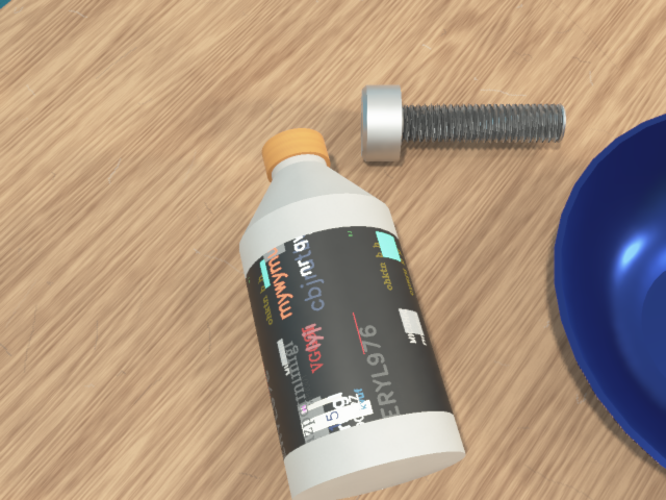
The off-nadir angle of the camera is 25 degrees.
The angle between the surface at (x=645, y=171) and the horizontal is 55 degrees.
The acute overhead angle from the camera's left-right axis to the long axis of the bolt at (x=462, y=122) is 0 degrees.
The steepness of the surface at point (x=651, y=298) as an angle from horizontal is 0 degrees.
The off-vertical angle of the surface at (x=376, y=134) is 39 degrees.
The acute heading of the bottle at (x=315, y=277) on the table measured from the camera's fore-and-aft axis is 13 degrees.
